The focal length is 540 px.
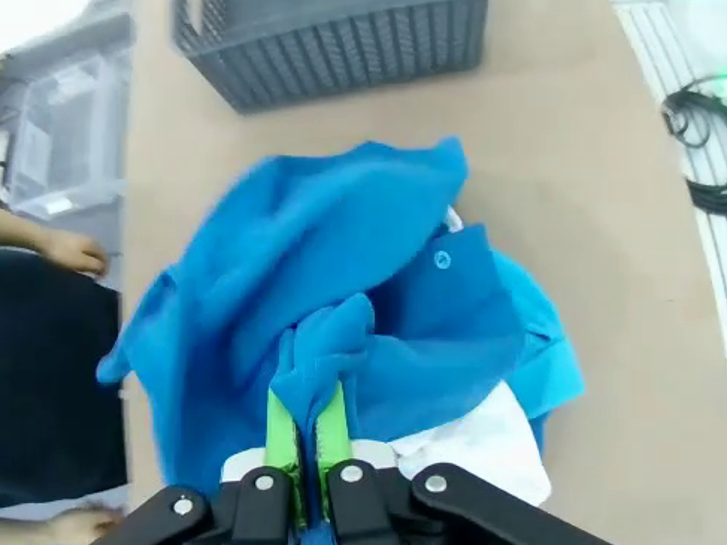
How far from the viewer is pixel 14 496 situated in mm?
533

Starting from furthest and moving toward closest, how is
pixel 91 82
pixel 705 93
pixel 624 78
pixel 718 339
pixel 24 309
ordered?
pixel 91 82 → pixel 705 93 → pixel 24 309 → pixel 624 78 → pixel 718 339

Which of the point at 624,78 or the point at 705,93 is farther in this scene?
the point at 705,93

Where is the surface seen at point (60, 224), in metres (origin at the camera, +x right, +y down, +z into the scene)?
(-1.005, -0.154, 1.596)

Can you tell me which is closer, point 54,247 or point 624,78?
point 624,78

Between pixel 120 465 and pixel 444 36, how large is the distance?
699 mm

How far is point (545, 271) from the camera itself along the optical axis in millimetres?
480

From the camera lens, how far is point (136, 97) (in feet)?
1.973

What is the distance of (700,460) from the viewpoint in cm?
41.4

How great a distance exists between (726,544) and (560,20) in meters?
0.576

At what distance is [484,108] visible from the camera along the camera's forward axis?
1.723 feet

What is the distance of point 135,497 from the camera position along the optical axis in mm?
492

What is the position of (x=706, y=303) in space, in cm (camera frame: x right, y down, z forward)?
(33.0, 3.2, 44.6)

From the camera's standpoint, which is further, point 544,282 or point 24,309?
point 24,309

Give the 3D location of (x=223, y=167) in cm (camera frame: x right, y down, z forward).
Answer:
(-14.9, -11.2, 55.7)

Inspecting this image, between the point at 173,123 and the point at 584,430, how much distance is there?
540 millimetres

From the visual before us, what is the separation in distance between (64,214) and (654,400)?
173.8cm

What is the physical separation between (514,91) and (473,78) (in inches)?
1.77

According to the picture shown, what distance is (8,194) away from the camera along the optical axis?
1646 mm

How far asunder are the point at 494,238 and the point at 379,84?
0.202m

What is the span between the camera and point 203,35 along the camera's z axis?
0.520m

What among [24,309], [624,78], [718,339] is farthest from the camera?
[24,309]

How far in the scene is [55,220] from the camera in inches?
63.11
